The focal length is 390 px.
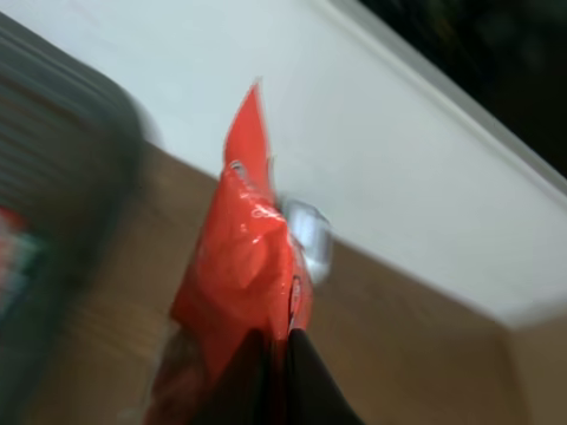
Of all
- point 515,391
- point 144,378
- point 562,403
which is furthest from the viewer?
point 515,391

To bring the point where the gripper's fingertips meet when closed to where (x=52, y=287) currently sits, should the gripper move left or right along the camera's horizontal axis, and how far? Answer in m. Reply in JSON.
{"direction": "left", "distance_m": 0.288}

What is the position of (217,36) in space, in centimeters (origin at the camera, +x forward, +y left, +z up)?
(51.3, 8.9, 23.8)

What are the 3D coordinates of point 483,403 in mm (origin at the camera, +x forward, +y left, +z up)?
(882, -455, -435)

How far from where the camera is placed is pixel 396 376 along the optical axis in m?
0.76

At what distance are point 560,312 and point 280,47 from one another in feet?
3.31

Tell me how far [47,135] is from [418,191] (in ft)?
2.05

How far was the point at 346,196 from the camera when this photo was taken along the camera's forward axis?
0.73m

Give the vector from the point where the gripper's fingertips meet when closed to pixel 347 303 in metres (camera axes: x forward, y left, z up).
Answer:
(0.684, -0.133, -0.151)

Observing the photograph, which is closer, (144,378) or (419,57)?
(144,378)

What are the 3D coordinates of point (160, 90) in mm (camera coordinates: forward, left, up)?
(585, 191, 189)

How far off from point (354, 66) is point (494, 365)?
863 millimetres

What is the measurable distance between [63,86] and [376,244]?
664mm

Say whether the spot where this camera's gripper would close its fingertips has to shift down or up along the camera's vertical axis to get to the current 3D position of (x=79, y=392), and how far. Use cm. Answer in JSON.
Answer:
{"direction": "down", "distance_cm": 17.8}

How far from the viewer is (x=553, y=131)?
97.7 centimetres

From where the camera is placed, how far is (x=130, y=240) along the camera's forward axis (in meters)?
0.57

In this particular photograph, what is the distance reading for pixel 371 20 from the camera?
515 mm

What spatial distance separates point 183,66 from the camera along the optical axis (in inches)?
21.65

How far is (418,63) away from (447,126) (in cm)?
11.0

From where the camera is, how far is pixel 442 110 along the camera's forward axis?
581mm

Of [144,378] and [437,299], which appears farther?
[437,299]

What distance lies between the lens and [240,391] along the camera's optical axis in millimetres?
63

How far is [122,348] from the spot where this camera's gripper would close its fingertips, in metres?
0.47

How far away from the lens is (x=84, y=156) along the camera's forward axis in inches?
23.15

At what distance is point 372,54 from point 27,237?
1.674 feet

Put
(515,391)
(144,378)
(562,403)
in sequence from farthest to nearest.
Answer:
(515,391) > (562,403) > (144,378)

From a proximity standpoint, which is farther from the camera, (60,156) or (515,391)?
(515,391)
